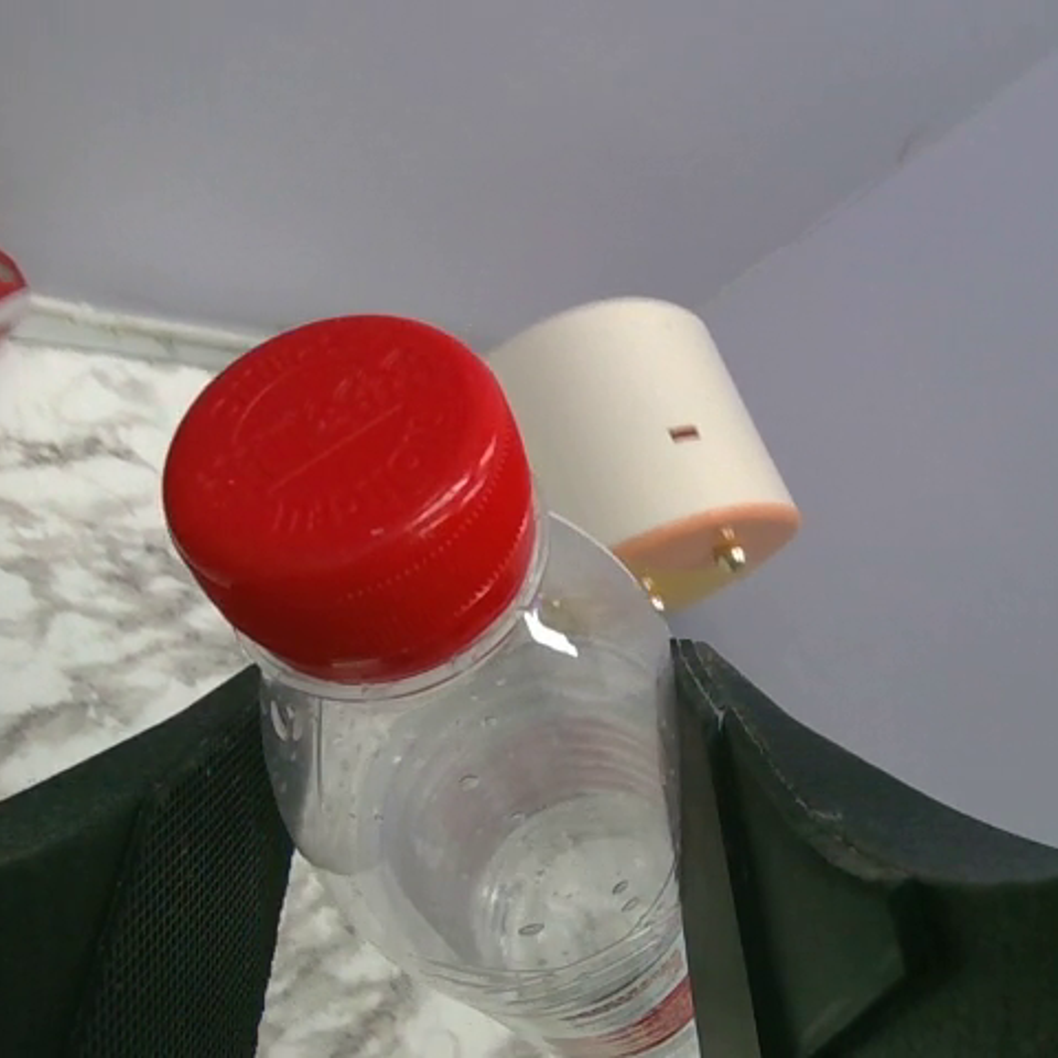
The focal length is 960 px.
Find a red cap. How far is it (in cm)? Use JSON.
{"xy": [347, 474], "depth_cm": 8.6}
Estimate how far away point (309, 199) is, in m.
0.615
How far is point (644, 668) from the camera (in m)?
0.129
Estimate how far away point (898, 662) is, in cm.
86.4
